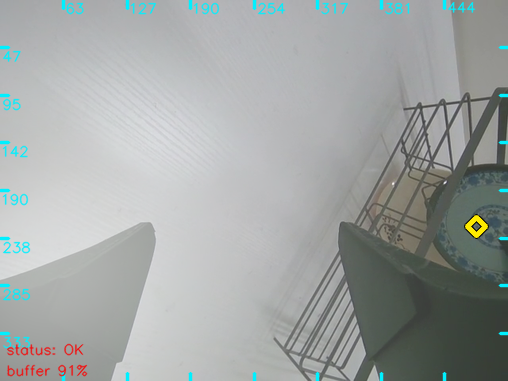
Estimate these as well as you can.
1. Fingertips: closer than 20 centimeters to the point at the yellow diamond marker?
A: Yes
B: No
B
